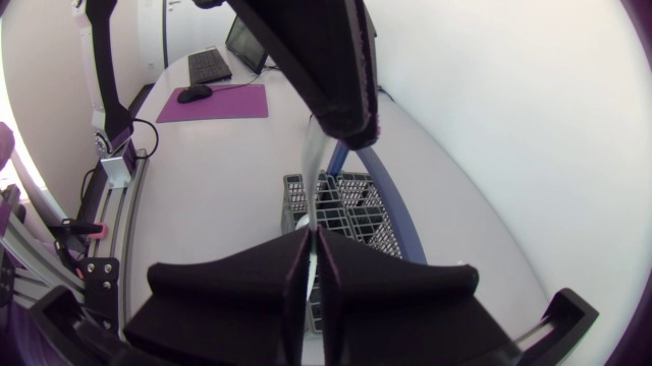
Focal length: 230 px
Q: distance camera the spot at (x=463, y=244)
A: About 0.434 m
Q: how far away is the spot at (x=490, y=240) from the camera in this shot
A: About 0.451 m
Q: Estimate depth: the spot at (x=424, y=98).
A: About 0.785 m
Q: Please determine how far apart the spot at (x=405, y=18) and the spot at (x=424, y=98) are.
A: About 0.368 m
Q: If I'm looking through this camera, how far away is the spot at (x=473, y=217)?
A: About 0.504 m
